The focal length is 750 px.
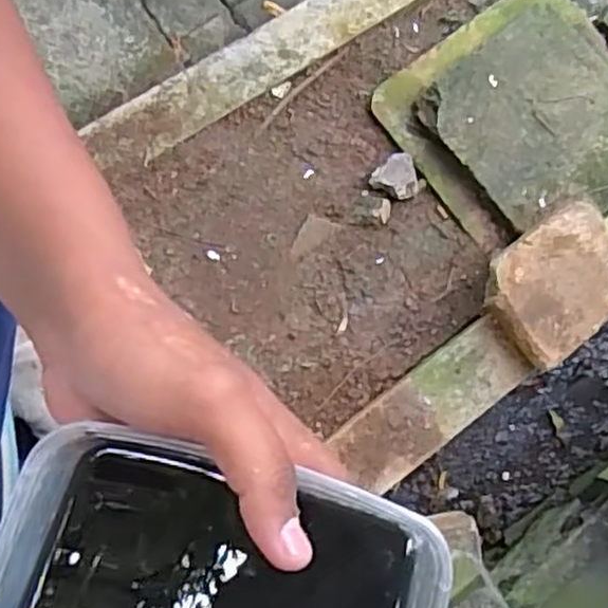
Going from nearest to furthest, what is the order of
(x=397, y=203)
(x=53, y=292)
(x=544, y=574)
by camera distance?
(x=53, y=292) → (x=544, y=574) → (x=397, y=203)

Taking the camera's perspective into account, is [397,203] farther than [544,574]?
Yes

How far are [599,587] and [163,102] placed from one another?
112.4 cm

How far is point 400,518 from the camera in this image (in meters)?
0.289

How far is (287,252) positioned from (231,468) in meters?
1.162

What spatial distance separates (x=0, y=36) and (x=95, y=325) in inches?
5.59

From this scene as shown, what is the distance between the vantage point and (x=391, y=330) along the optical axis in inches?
54.77

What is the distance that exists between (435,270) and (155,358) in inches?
45.89

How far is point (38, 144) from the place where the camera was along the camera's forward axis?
0.327 metres

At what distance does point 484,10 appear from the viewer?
4.814 ft

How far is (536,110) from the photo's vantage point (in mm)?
1378

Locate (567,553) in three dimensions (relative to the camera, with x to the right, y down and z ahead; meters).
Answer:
(0.448, 0.418, 1.306)

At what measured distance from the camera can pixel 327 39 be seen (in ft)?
4.753

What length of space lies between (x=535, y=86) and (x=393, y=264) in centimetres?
44.6

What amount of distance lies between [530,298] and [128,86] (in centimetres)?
89.9

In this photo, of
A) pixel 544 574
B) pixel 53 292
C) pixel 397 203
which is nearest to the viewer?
pixel 53 292

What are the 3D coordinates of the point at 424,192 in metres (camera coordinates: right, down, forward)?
(0.232, -0.214, 1.427)

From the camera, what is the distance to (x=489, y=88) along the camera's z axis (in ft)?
4.546

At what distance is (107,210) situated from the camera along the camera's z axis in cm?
32.5

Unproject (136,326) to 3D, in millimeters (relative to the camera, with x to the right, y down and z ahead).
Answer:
(-61, 7, 295)

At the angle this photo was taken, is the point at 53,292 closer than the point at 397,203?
Yes

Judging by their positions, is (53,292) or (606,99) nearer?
(53,292)

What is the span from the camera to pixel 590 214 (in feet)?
4.168
